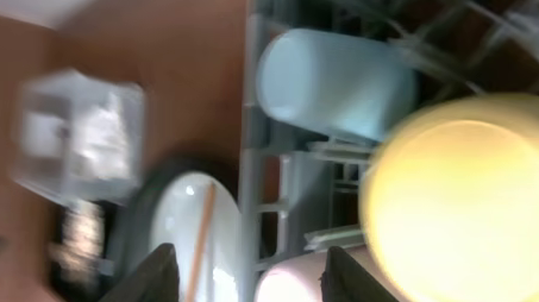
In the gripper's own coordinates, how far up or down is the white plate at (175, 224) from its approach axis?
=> 25.1 cm down.
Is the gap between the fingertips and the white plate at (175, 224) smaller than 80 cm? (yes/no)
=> Yes.
